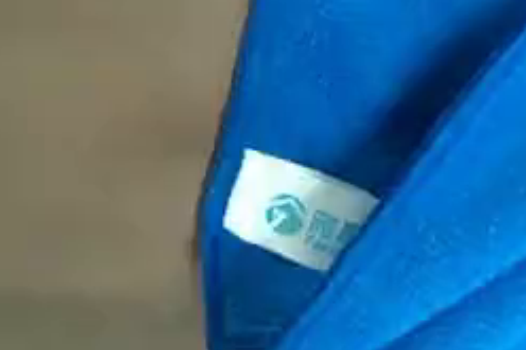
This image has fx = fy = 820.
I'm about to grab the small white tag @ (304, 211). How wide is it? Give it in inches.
0.9
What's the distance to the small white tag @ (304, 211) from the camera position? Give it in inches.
7.5
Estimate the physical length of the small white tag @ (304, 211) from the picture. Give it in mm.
31
